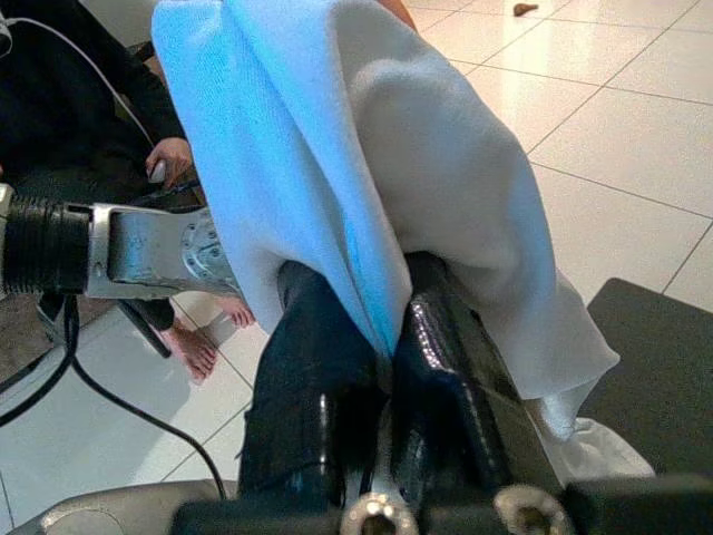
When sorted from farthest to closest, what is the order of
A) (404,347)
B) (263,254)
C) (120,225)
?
(120,225) → (263,254) → (404,347)

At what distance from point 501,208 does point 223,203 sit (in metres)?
0.052

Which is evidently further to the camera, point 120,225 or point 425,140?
point 120,225

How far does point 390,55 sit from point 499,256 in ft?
0.137

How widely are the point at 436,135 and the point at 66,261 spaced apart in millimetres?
273

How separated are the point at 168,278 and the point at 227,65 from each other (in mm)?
244

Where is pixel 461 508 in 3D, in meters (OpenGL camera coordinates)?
(0.013, -0.033, -0.059)

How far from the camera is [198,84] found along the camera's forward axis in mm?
79

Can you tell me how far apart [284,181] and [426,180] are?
25 millimetres

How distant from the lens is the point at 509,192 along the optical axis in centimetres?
8.4

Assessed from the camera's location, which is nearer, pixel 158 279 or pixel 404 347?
pixel 404 347

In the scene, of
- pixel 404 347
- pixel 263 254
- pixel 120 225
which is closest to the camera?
pixel 404 347

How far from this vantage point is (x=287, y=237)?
0.230 ft

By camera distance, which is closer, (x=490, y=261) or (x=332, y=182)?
(x=332, y=182)

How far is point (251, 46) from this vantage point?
6.5 cm

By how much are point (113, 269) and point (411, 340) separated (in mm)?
276

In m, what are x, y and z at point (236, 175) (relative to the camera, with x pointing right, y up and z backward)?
(-0.021, 0.015, -0.076)

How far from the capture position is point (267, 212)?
7.2 cm

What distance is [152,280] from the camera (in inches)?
11.34

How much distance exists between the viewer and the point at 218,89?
0.074 m

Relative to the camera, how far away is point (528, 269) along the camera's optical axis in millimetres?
91

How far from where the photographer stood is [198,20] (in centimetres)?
7.8

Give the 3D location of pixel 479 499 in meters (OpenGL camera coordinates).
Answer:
(0.016, -0.032, -0.061)
